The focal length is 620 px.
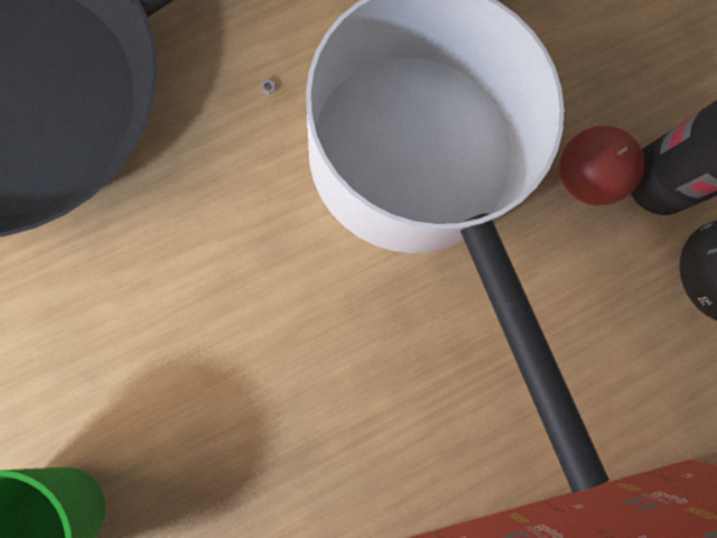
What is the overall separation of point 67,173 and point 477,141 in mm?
317

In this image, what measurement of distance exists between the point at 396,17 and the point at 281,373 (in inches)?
10.71

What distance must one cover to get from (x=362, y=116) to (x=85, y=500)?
13.18 inches

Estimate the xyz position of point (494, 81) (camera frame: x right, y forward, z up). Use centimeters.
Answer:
(10.7, 48.6, 14.7)

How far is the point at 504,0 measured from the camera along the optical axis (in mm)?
526

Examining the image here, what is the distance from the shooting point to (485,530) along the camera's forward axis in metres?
0.42

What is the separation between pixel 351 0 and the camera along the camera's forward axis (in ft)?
1.68

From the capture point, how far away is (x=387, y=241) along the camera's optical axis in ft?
1.49

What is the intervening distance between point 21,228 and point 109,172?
0.07 m

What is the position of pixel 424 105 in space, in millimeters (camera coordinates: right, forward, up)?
(53, 500, 131)

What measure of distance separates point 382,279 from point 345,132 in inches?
4.72

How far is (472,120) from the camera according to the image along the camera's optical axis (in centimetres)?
50.1

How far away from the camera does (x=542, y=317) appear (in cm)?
48.4

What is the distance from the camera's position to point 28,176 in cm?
46.3

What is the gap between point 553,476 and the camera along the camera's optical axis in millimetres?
465

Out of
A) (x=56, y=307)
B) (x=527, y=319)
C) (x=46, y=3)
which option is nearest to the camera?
(x=527, y=319)

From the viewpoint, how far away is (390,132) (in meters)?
0.49

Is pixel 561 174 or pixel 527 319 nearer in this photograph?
pixel 527 319

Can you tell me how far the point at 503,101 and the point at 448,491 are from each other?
0.30 m

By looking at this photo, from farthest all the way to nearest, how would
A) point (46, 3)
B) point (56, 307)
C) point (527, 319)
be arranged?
point (46, 3)
point (56, 307)
point (527, 319)

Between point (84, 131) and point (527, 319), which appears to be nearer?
point (527, 319)

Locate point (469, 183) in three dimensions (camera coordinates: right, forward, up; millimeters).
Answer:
(88, 492, 68)

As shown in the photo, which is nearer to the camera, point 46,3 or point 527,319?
point 527,319
